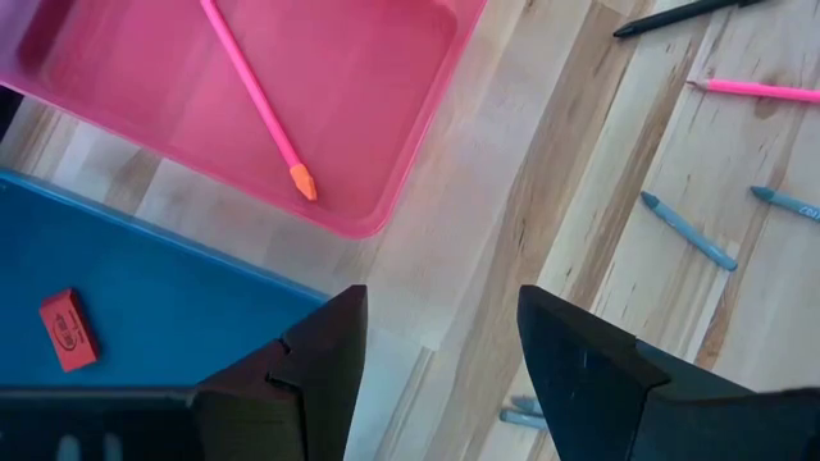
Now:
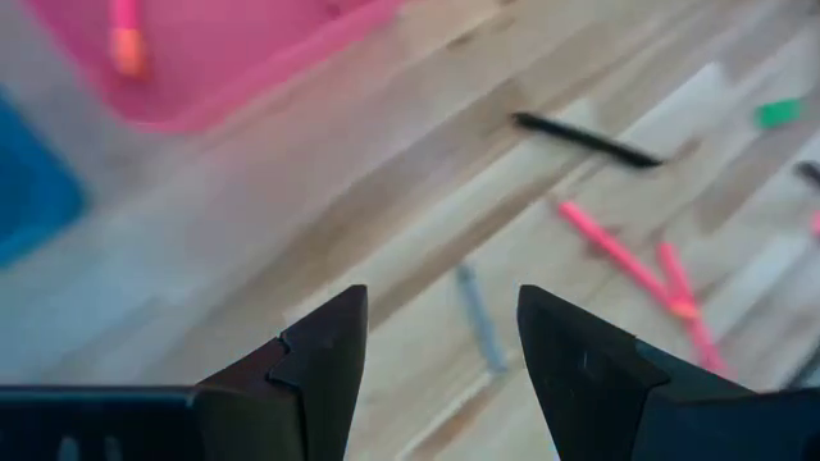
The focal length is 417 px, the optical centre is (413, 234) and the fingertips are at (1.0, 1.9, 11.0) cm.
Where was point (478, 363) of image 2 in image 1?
[706, 270]
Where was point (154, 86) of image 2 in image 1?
[331, 198]
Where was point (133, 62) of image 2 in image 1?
[310, 188]
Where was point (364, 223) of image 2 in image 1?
[541, 206]
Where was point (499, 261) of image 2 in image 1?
[672, 175]
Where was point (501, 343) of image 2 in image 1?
[718, 243]
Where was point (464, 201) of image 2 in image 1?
[613, 138]
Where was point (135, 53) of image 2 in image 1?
[307, 181]
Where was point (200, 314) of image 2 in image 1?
[457, 351]
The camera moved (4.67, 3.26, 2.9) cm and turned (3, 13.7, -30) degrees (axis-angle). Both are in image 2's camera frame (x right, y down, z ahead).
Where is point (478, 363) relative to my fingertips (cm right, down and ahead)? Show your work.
Same point in image 1: (706, 270)
Lens distortion: small
Corrected for the turn = (706, 270) rotated by (-3, -13.7, 30) degrees = (529, 390)
Disparity in x = 529 - 478 = 51 px
Pixels from centre = 529 - 413 = 116 px
Depth = (focal length * move right - pixels from centre * move ahead) / disparity = (417 * 4.67 - 116 * 2.9) / 51 = (1947.39 - 336.4) / 51 = 1610.99 / 51 = 31.6 cm
Right of the camera = (x - centre x) * depth / focal length = (478 - 413) * 31.6 / 417 = 4.9 cm
Down from the camera = (y - centre y) * depth / focal length = (363 - 234) * 31.6 / 417 = 9.8 cm
Offset = (right, down, depth) - fingertips = (4.9, 9.8, 31.6) - (1.0, 1.9, 11.0) = (3.9, 7.9, 20.6) cm
If I closed now, would that point be between the fingertips? no
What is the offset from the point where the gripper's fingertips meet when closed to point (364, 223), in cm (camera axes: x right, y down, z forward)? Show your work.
Same point in image 1: (541, 206)
Lens distortion: small
Corrected for the turn = (541, 206) rotated by (-3, -13.7, 30) degrees = (433, 268)
Disparity in x = 433 - 364 = 69 px
Pixels from centre = 433 - 413 = 20 px
Depth = (focal length * move right - pixels from centre * move ahead) / disparity = (417 * 4.67 - 20 * 2.9) / 69 = (1947.39 - 58) / 69 = 1889.39 / 69 = 27.4 cm
Right of the camera = (x - centre x) * depth / focal length = (364 - 413) * 27.4 / 417 = -3.2 cm
Down from the camera = (y - centre y) * depth / focal length = (223 - 234) * 27.4 / 417 = -0.7 cm
Offset = (right, down, depth) - fingertips = (-3.2, -0.7, 27.4) - (1.0, 1.9, 11.0) = (-4.2, -2.6, 16.4) cm
If I closed now, would that point be between the fingertips? no
